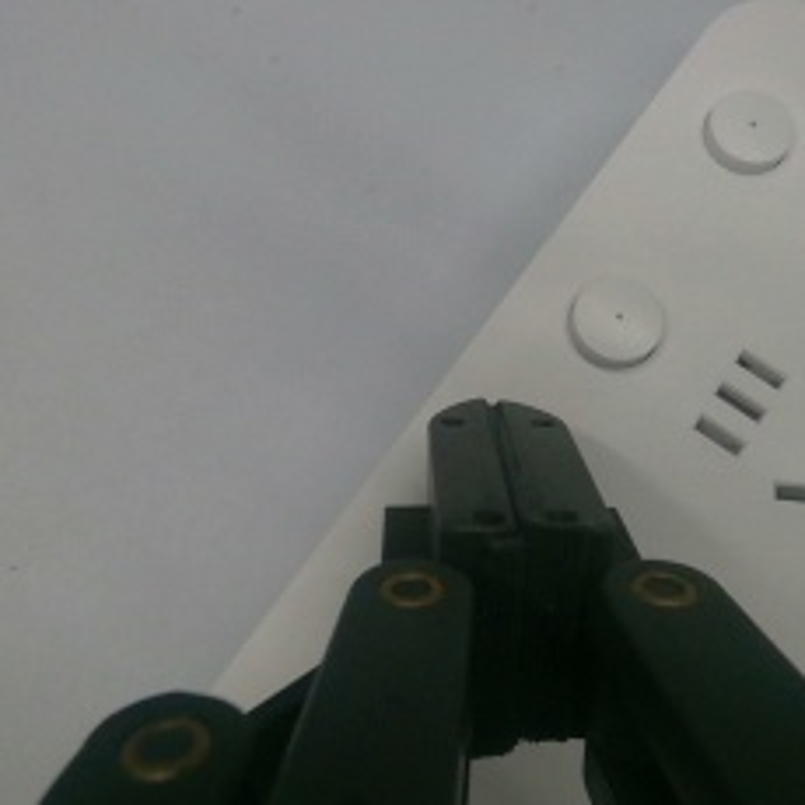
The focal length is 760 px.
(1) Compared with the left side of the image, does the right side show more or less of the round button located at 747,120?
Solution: more
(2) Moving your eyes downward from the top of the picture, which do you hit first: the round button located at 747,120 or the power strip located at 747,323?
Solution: the round button
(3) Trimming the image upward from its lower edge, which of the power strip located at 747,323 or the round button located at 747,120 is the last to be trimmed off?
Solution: the round button
